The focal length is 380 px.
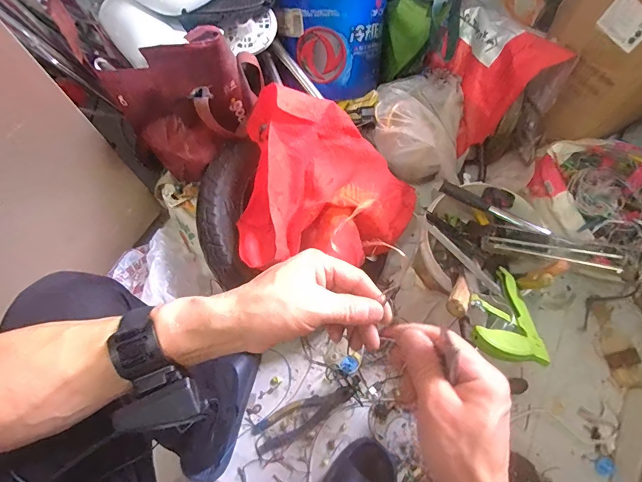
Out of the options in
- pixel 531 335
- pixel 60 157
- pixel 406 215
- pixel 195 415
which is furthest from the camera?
pixel 406 215

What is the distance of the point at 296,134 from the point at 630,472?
82.6 centimetres

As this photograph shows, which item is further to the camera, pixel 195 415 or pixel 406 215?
pixel 406 215

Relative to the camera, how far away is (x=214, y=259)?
0.638m

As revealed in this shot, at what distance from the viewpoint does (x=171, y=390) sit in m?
0.296

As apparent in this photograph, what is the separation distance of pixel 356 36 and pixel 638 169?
62.1cm

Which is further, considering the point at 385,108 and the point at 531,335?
the point at 385,108

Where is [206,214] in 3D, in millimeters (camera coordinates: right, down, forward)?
(-193, -44, 633)

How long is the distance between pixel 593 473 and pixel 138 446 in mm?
788

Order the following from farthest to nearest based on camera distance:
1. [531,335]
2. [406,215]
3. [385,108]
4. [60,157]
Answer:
[385,108]
[406,215]
[60,157]
[531,335]

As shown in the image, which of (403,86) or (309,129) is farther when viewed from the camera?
(403,86)

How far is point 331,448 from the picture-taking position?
713 millimetres

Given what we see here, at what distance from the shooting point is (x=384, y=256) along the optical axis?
0.778 metres

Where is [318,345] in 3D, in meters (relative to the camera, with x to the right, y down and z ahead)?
(-0.005, 0.217, 0.781)

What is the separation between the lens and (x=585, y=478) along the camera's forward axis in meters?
0.696

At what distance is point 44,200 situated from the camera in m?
0.615

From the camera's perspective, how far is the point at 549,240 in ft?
2.261

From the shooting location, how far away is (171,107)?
65.1 centimetres

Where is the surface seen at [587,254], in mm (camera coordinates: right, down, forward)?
(480, 25, 680)

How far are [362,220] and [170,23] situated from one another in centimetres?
47.1

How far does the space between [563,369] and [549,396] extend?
0.065 metres

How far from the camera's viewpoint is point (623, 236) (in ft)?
2.308

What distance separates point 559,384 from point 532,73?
1.987 feet
